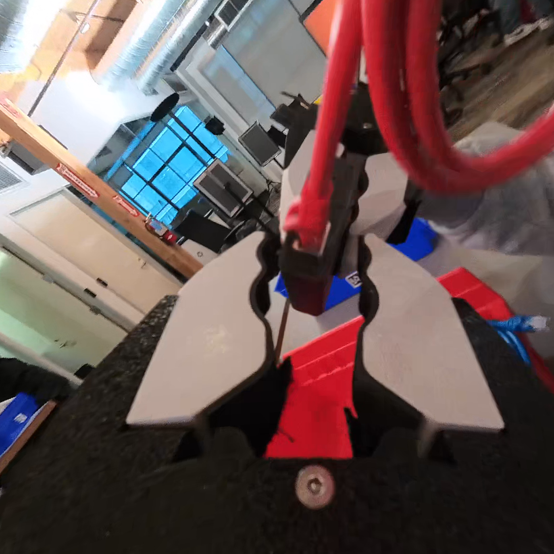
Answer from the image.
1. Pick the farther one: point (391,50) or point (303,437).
point (303,437)
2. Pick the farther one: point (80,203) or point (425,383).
point (80,203)
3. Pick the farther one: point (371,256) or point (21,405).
point (21,405)
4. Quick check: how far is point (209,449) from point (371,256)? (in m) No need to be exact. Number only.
0.07
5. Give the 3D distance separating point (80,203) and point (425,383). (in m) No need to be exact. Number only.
5.88
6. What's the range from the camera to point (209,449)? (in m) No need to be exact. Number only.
0.07
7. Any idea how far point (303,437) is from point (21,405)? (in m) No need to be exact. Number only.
1.59
